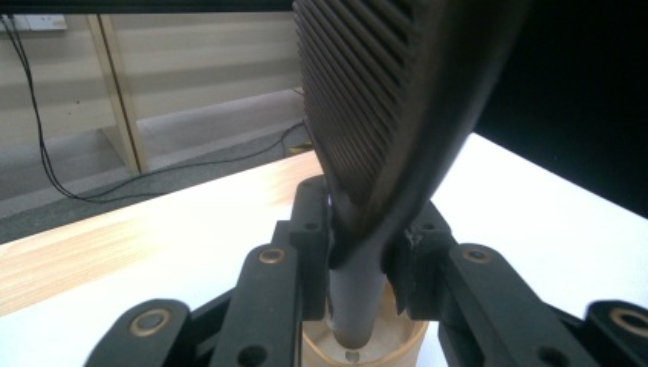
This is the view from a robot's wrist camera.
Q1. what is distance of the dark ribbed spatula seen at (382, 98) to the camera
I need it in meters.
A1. 0.054 m

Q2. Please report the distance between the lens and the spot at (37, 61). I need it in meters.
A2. 0.974 m

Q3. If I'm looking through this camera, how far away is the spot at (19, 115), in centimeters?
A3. 100.6 cm

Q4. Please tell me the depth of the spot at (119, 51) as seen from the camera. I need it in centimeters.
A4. 111.6 cm

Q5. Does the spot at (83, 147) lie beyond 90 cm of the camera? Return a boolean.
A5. True

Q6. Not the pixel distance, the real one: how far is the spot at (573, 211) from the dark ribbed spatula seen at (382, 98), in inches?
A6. 17.5 in

